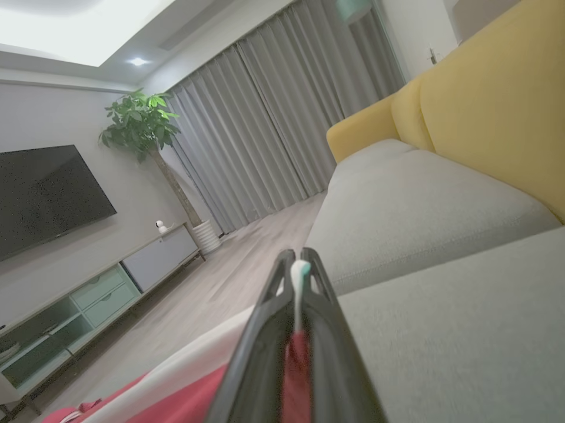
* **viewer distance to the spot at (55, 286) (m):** 2.131
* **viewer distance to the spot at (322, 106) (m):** 3.533
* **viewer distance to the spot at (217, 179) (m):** 4.109
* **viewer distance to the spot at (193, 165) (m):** 4.140
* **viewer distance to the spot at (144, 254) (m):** 2.509
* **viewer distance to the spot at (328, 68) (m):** 3.412
